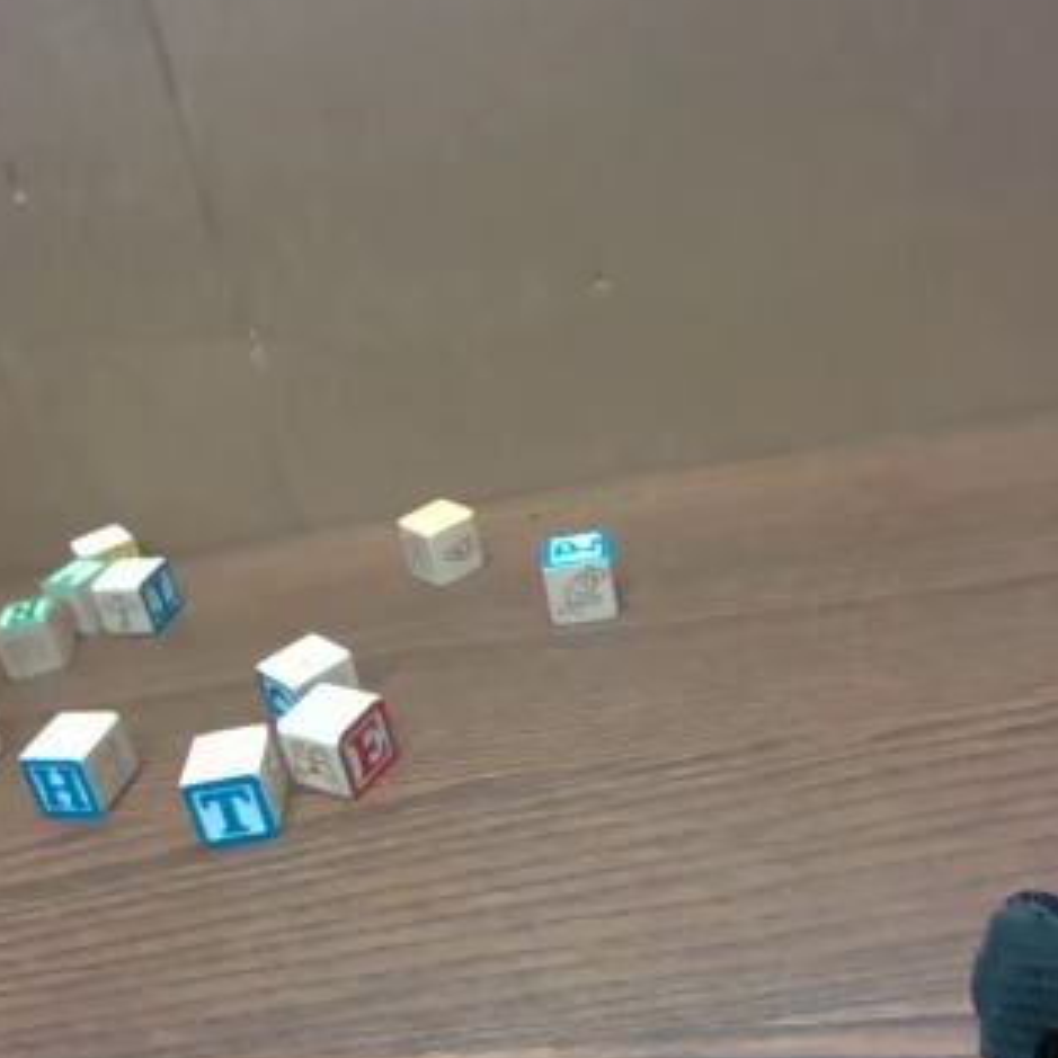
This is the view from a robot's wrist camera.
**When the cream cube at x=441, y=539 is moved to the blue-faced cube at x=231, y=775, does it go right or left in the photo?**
Left

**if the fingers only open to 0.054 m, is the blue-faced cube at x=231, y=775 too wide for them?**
No

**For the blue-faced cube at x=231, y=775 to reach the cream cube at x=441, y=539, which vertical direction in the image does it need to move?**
Up

